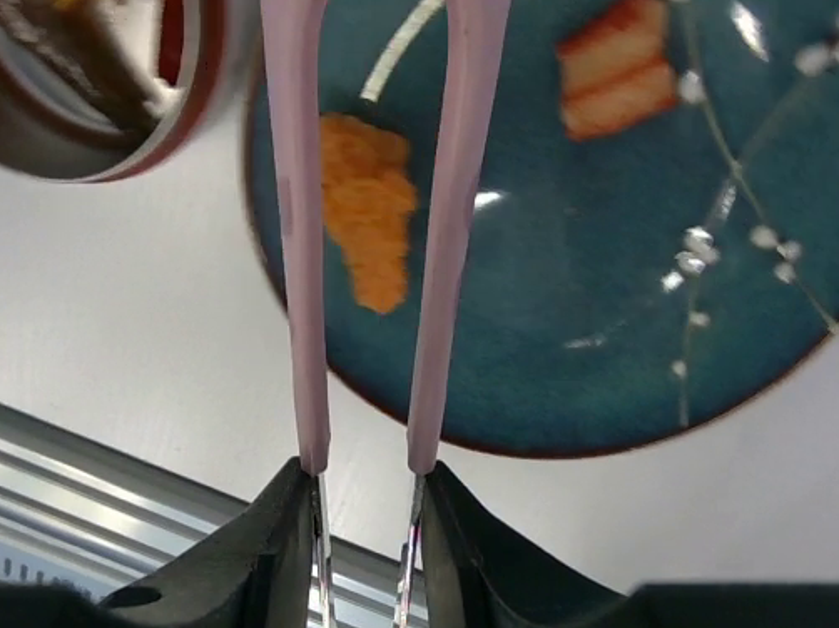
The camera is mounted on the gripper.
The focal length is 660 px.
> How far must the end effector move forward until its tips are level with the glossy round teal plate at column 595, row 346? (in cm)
9.6
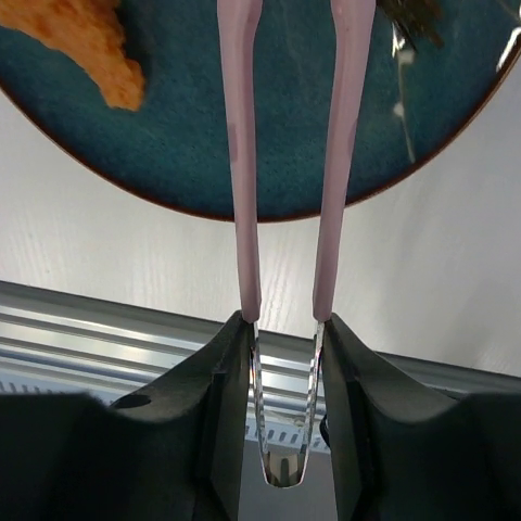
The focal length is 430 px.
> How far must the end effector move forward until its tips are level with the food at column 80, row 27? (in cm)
7.5
